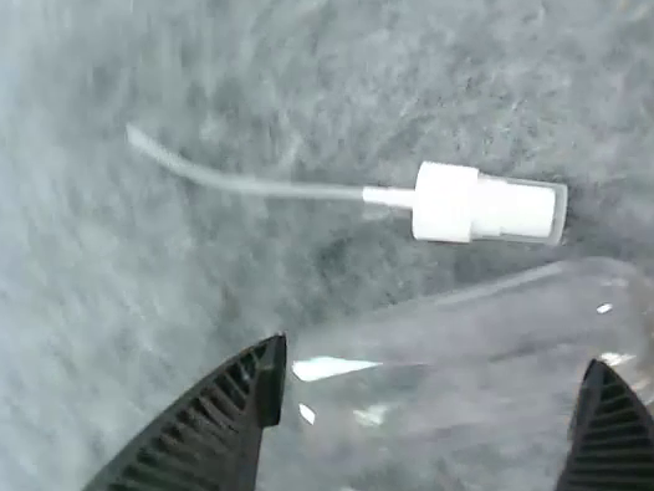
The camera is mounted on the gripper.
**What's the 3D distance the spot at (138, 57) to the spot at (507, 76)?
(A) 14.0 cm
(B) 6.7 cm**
(A) 14.0 cm

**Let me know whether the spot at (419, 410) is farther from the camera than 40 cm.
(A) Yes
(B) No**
(B) No

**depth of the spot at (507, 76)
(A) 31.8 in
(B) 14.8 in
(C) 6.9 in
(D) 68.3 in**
(C) 6.9 in

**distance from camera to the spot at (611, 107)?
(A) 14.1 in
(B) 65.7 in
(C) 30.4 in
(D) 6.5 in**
(D) 6.5 in

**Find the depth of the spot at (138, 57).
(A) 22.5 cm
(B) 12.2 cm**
(A) 22.5 cm

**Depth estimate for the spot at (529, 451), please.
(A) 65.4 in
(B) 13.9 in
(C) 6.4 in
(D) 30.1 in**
(C) 6.4 in

